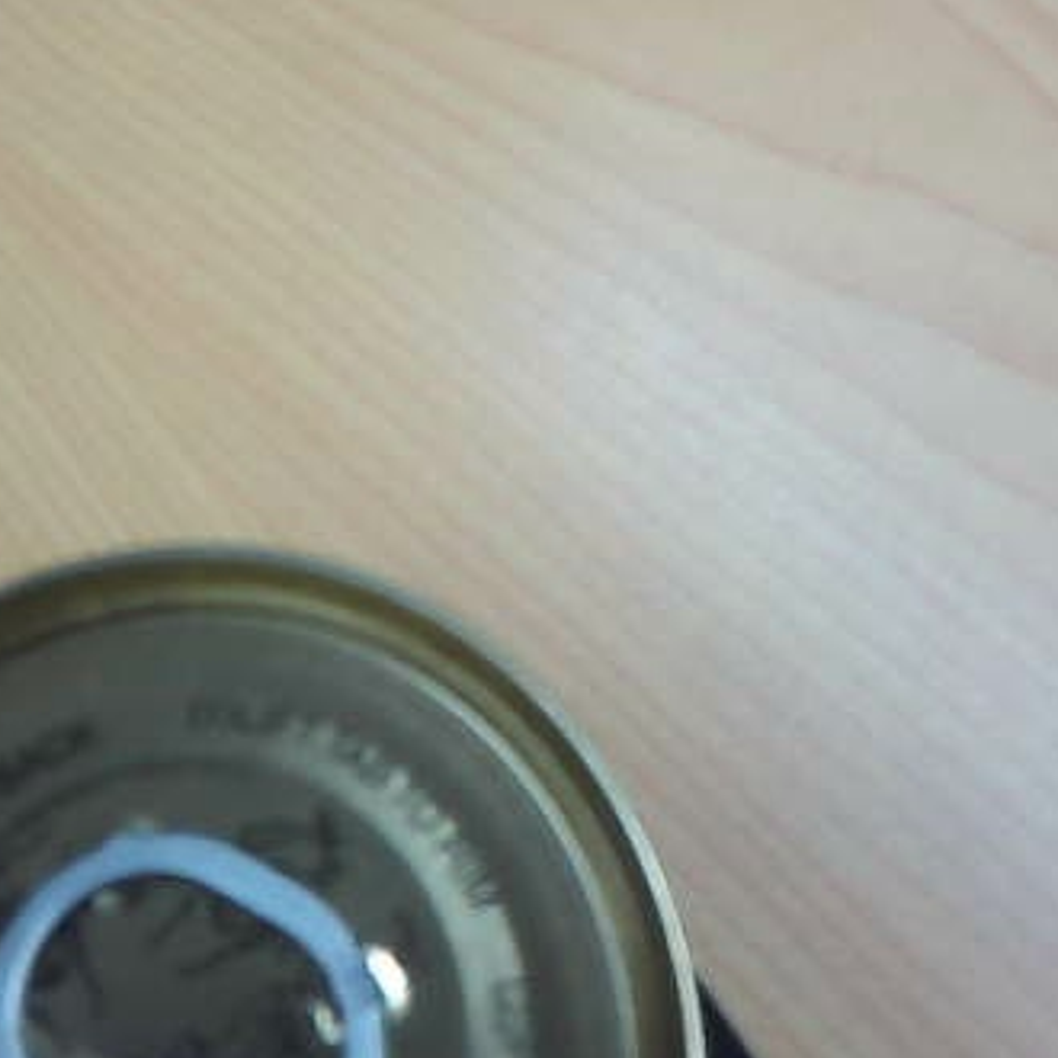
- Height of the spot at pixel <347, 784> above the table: 7.5 centimeters
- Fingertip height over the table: 5.8 centimeters
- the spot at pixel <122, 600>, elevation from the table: 7.5 centimeters
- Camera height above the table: 16.0 centimeters
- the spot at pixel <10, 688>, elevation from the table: 7.4 centimeters
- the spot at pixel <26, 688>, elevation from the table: 7.4 centimeters
